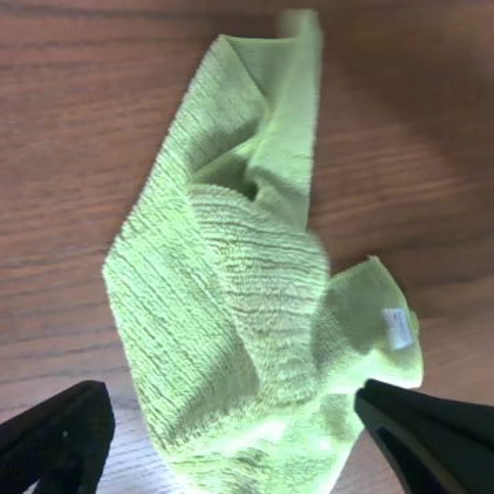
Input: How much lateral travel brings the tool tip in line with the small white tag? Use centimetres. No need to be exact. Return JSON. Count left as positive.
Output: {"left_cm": -5}
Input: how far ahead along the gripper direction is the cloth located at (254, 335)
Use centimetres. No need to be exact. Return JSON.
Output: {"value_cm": 10}
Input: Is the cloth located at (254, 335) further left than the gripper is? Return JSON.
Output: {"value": true}
